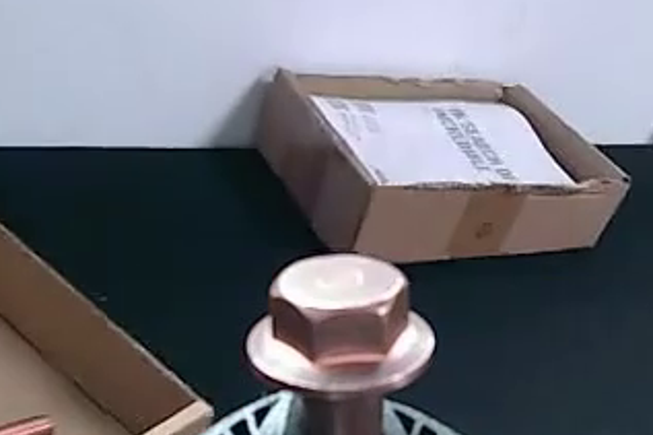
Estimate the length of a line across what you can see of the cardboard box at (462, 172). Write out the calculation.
True span ≈ 23.8 cm
Endpoints: (268, 162), (626, 181)
Apparent span = √((626 - 268)² + (181 - 162)²) = 359 px
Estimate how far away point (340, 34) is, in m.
0.608
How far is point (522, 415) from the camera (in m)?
0.459
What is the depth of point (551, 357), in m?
0.512
